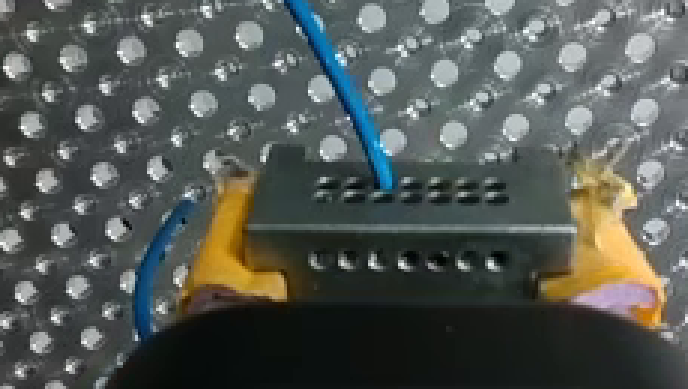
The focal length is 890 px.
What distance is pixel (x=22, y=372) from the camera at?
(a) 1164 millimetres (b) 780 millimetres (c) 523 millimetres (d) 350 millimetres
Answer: (d) 350 millimetres
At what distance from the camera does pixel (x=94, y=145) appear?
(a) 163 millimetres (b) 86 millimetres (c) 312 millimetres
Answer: (c) 312 millimetres
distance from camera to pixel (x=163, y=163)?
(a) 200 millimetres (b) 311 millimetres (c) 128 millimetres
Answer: (b) 311 millimetres
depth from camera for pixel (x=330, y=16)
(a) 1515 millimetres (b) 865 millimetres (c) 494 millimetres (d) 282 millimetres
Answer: (d) 282 millimetres
